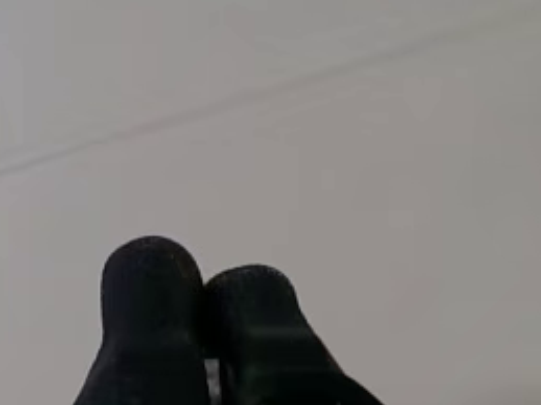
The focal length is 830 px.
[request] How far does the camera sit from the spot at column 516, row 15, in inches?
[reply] 10.1
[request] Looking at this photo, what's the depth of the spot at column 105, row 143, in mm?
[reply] 381
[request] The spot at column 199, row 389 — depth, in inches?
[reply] 2.7
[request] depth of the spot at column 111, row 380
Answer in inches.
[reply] 2.7
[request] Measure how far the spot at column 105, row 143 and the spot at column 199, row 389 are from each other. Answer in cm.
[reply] 32.3
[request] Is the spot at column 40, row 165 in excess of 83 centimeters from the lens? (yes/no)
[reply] no
